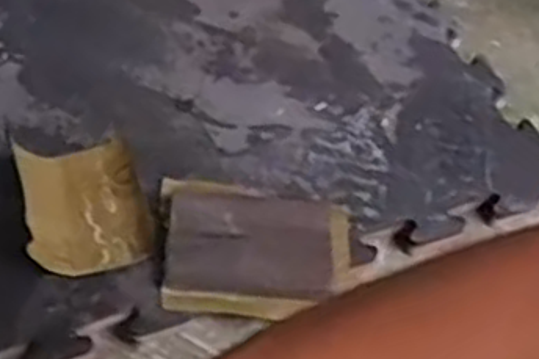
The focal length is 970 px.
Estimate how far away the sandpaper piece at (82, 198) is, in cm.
78.8
